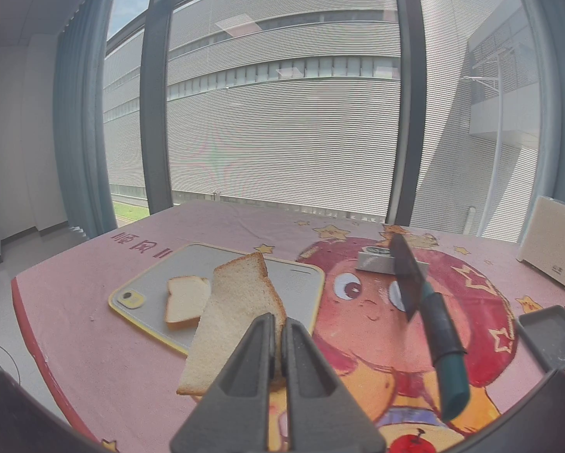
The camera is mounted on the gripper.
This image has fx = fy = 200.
### Is the spot at pixel column 193, row 382 less than 5 inches from the camera?
1: No
2: Yes
2

### Tell me how far it is between the spot at pixel column 174, row 143 and the spot at pixel column 193, row 382.
1: 30.6 inches
2: 57.4 inches
2

### Tell me how far it is between the spot at pixel column 252, row 176 and the spot at pixel column 169, row 111.
1: 13.7 inches
2: 30.2 inches
2

### Measure the spot at pixel column 100, row 261 to the spot at pixel column 236, row 168, straight line.
1: 59.0 inches
2: 35.2 inches
2

### Looking at this photo, is the spot at pixel column 100, row 261 or the spot at pixel column 153, row 106 farther from where the picture was taken?
1: the spot at pixel column 153, row 106
2: the spot at pixel column 100, row 261
1

### How far off is the spot at pixel column 169, row 111 from whoever took this picture?
1: 23.2 inches
2: 44.1 inches
3: 83.6 inches
4: 12.2 inches
2

### Camera-to-spot at pixel column 236, row 168 range?
1: 82.0 inches
2: 43.0 inches
3: 22.5 inches
4: 156.5 inches
2

### distance from camera to the spot at pixel column 174, row 143?
1: 47.0 inches
2: 28.4 inches
1

